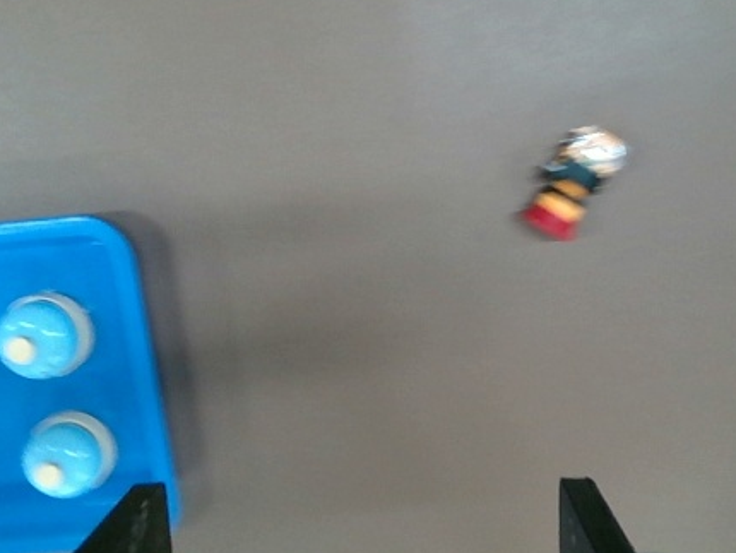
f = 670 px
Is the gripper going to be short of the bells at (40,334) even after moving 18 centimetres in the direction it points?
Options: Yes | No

Yes

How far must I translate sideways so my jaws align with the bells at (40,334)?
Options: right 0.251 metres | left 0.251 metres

left 0.251 metres

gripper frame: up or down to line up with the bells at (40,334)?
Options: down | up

down

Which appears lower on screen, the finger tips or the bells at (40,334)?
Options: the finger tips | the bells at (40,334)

the finger tips

